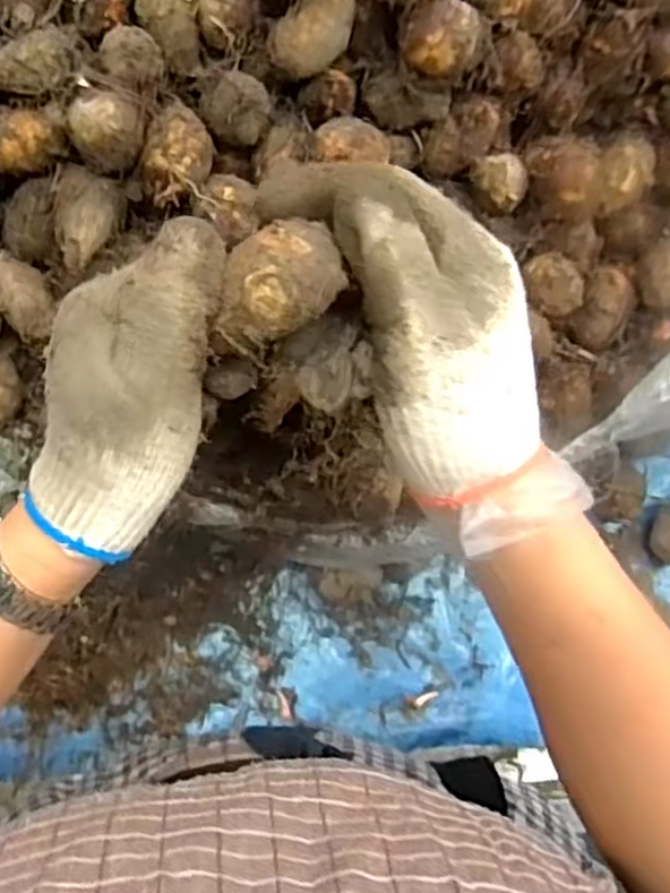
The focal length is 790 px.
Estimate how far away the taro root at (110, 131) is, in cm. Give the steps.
Edge pixels: (105, 89), (105, 174)
True size ≈ 4.5 cm
Apparent size = 174 - 89 = 85 px
Depth = focal length * true size / apparent size = 790 * 4.5 / 85 = 41.8 cm
